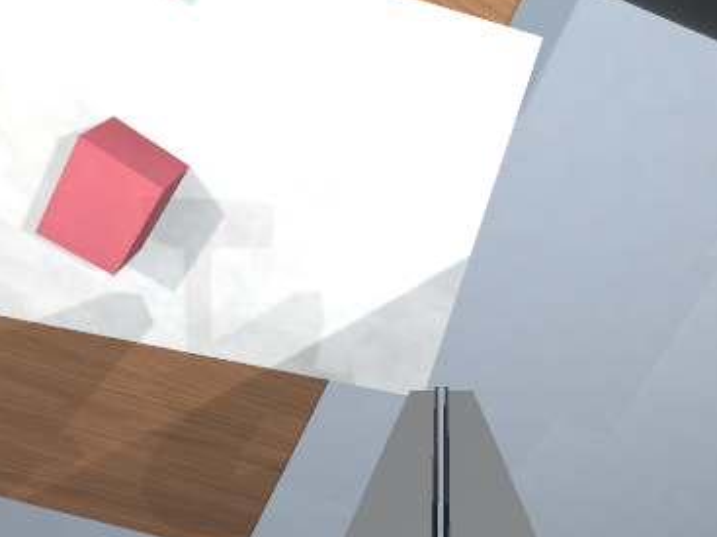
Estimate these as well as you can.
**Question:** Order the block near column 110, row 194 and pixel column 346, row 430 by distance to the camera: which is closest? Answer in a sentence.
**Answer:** The closer one is the block near column 110, row 194.

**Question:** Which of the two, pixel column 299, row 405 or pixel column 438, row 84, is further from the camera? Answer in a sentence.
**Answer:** Pixel column 299, row 405 sits farther back.

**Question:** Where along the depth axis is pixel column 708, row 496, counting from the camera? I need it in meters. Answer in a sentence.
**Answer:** Pixel column 708, row 496 sits about 1.796 m away.

